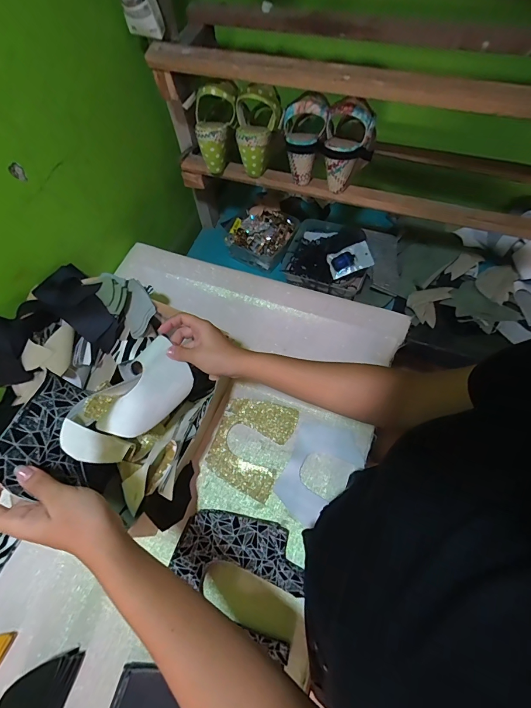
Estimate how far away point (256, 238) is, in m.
0.869
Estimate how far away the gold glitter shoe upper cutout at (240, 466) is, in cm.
58.4
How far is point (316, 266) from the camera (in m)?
0.810
